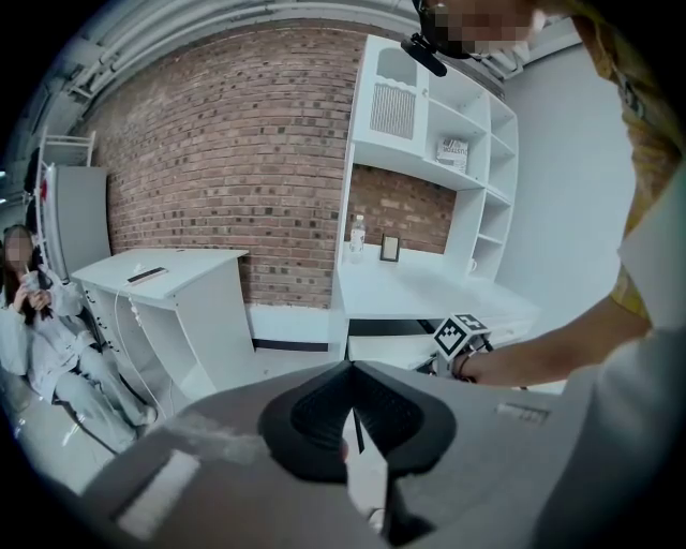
The distance between the lens and the spot at pixel (x=238, y=230) is 83.8 cm.
The distance between the lens and the spot at pixel (x=281, y=343) is 109.2 cm.
The distance between the lens and the spot at pixel (x=396, y=315) is 37.1 cm.
The distance between the lens and the spot at pixel (x=295, y=146) is 72.1 cm.
The distance between the lens and the spot at pixel (x=478, y=240) is 91.8 cm.
The distance between the lens and the spot at pixel (x=432, y=279) is 68.6 cm.
By my estimate, the spot at pixel (x=370, y=341) is 44.5 cm from the camera.
